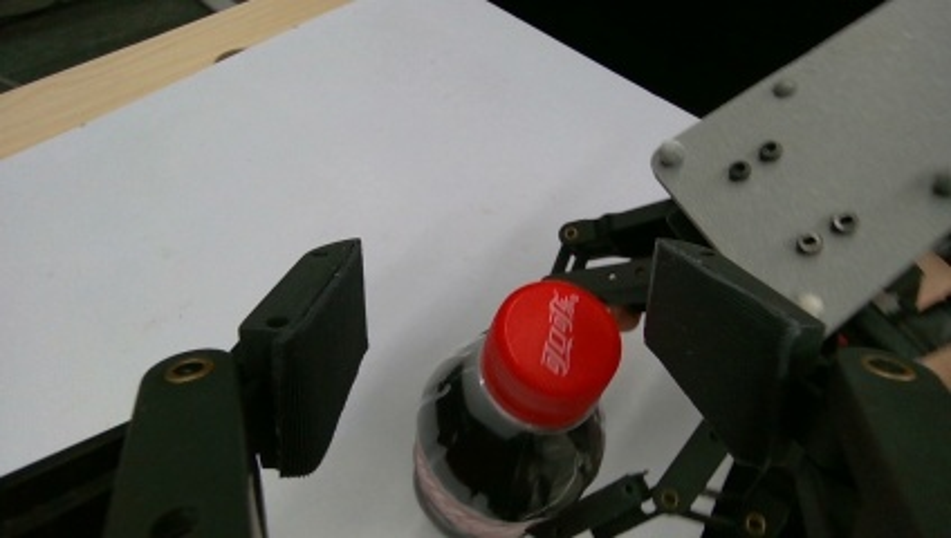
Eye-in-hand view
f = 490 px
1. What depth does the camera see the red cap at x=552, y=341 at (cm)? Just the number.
12
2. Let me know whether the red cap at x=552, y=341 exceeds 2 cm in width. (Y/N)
Y
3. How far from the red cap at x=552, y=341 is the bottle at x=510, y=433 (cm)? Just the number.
3
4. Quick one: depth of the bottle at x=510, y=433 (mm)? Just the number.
135
